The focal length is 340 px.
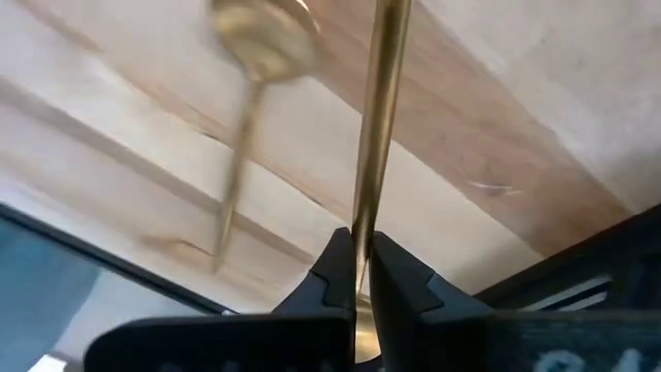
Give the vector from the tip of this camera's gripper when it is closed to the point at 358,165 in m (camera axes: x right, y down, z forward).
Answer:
(0.000, -0.028, 0.045)

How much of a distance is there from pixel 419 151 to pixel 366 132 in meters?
0.03

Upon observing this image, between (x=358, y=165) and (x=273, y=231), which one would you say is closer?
(x=358, y=165)

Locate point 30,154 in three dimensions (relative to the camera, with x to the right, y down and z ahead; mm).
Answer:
(-162, -16, 174)

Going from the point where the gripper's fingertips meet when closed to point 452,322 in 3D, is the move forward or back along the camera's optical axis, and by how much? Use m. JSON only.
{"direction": "back", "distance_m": 0.062}

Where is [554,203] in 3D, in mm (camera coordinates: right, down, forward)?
(101, 8, 155)

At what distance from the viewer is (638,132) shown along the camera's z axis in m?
0.13

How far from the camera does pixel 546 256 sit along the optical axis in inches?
6.97

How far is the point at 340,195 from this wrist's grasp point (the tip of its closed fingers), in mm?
61

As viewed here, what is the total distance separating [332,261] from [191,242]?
156 mm

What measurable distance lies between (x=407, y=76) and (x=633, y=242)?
12.8cm

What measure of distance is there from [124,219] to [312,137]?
13.4cm

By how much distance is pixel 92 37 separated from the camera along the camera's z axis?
0.428 ft

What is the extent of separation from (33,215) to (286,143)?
18.1 centimetres

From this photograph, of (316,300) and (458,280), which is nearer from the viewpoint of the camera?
(316,300)

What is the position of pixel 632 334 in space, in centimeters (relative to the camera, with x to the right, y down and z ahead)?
(3.2, 1.6, 3.6)

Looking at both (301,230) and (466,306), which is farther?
(301,230)

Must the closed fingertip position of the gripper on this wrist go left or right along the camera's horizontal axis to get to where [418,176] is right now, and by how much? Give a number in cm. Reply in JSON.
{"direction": "right", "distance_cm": 2.7}

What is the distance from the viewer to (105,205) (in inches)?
7.61

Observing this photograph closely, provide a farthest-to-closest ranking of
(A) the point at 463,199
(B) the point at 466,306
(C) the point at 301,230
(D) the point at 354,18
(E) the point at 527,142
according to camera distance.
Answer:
1. (C) the point at 301,230
2. (A) the point at 463,199
3. (E) the point at 527,142
4. (D) the point at 354,18
5. (B) the point at 466,306

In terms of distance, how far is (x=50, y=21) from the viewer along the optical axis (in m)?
0.13

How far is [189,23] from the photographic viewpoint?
0.403 feet

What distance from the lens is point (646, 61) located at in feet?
0.37

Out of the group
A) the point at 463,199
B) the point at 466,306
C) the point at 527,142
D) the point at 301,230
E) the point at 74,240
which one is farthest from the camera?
the point at 74,240

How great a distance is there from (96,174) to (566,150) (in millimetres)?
229

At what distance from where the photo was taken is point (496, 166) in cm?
14.7

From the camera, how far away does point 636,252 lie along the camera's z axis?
14.6cm
